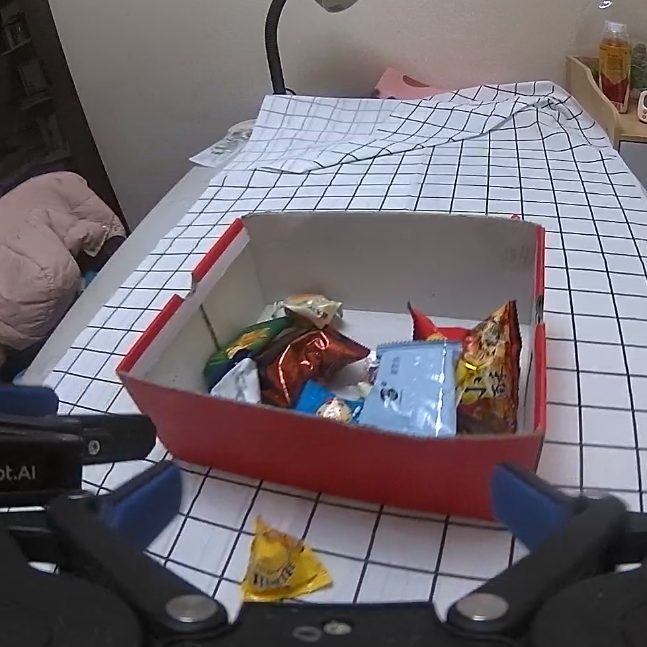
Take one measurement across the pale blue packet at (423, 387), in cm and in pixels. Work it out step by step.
Real size ≈ 5.2 cm
Opposite edges: (374, 384), (456, 390)
Size in pixels = sqrt((456 - 374)^2 + (390 - 384)^2) = 82 px
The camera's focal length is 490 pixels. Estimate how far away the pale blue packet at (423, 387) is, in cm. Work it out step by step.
Depth = focal length * real size / size in pixels = 490 * 5.2 / 82 = 31.1 cm
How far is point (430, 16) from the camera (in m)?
0.888
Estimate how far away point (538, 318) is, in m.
0.305
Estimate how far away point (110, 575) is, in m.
0.061
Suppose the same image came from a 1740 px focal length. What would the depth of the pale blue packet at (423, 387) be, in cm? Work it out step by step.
Depth = focal length * real size / size in pixels = 1740 * 5.2 / 82 = 110.3 cm
